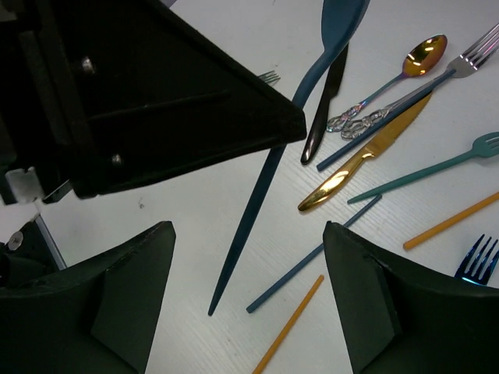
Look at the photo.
Q: If the camera image were accidentally flipped horizontally twice, which side of the gripper would the black knife @ (323, 109) be on, right or left?
A: right
Q: Would pulling the black knife @ (323, 109) toward the silver fork @ (475, 54) mean dragging it to the left in the image?
A: no
Q: Which side should I shove the silver fork @ (475, 54) from, right or left, so it slides out of the frame across the closer side edge?
A: left
